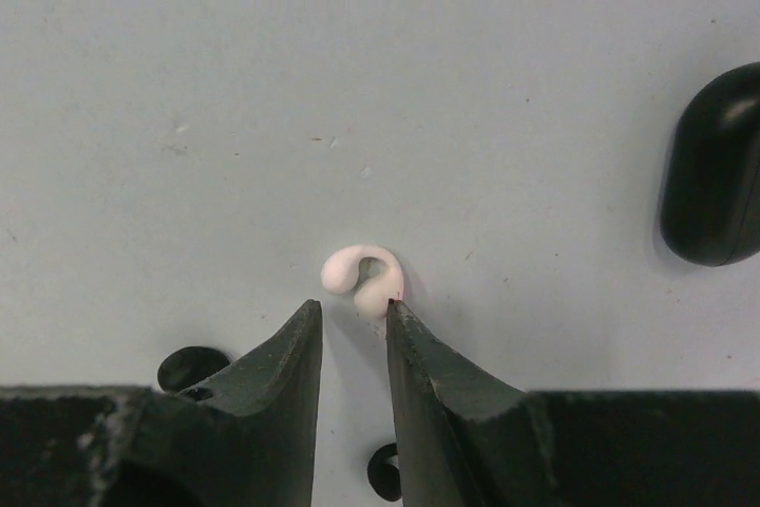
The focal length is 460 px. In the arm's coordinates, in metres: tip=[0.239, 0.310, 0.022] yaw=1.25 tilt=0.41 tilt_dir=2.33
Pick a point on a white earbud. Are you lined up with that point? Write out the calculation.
White earbud: pixel (379, 289)
Spot straight below the gripper: (346, 290)
Offset right in the picture ≈ 0.011 m
Offset up in the picture ≈ 0.001 m
Picture right, in the arm's axes = (cos(yaw), sin(yaw)) = (cos(1.25), sin(1.25)) = (0.315, 0.949)
Picture up, in the arm's axes = (-sin(yaw), cos(yaw)) = (-0.949, 0.315)
Move = offset right × picture right + offset up × picture up = 0.011 × (0.315, 0.949) + 0.001 × (-0.949, 0.315) = (0.003, 0.011) m
Goal = tip + move = (0.239, 0.310) + (0.003, 0.011) = (0.242, 0.321) m
Length of the move = √(0.003² + 0.011²) = 0.011 m
Lined up (within 0.02 m)? 0.011 < 0.02, so yes
